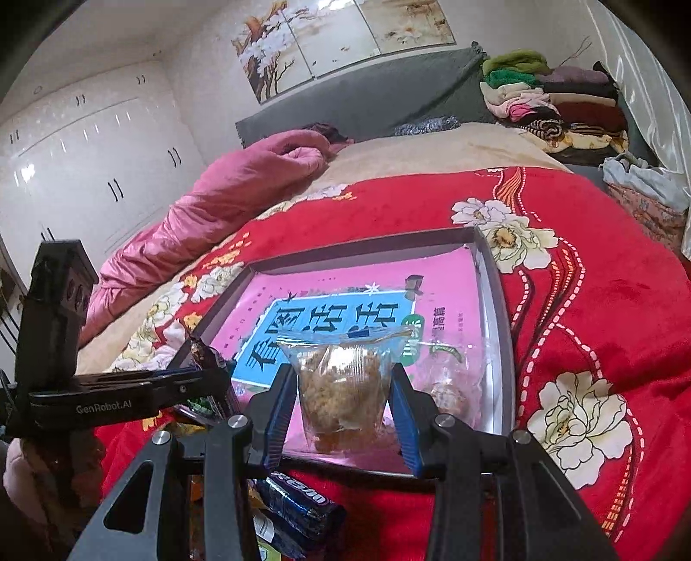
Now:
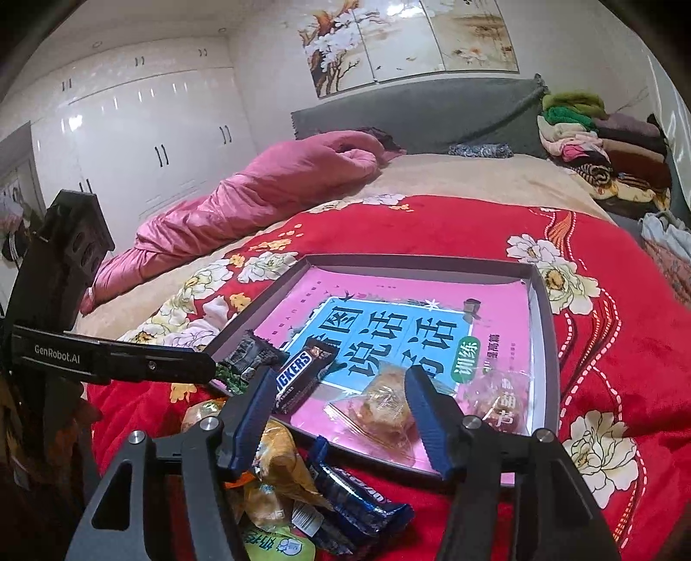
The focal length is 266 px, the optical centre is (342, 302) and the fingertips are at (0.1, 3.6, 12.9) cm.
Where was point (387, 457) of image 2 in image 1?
[342, 458]
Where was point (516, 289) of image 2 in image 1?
[460, 255]
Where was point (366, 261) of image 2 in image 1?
[306, 258]
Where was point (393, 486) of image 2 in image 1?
[340, 485]
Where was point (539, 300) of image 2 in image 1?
[486, 262]
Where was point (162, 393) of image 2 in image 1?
[137, 425]
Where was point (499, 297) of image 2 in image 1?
[443, 267]
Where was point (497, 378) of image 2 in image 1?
[445, 355]
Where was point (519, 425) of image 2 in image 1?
[474, 402]
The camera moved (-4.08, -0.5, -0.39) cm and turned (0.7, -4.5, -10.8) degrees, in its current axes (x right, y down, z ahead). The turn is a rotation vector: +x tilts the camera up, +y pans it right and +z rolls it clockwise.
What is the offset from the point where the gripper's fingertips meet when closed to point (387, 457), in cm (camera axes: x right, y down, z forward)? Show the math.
Same point in image 1: (342, 458)
Lens distortion: too large to triangulate
Depth ~ 14.4 cm
Right of the camera ~ 2.8 cm
Down from the camera ~ 9.7 cm
Offset = (right, down, depth) - fingertips = (2.8, 9.7, 14.4) - (0.1, 3.6, 12.9) = (2.7, 6.1, 1.5) cm
Between the fingers? no
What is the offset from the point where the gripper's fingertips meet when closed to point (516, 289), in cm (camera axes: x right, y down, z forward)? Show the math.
Same point in image 1: (460, 255)
Lens distortion: too large to triangulate
Depth ~ 23.3 cm
Right of the camera ~ 18.0 cm
Down from the camera ~ -1.3 cm
Offset = (right, down, depth) - fingertips = (18.0, -1.3, 23.3) - (0.1, 3.6, 12.9) = (17.9, -4.9, 10.4) cm
Between the fingers? no
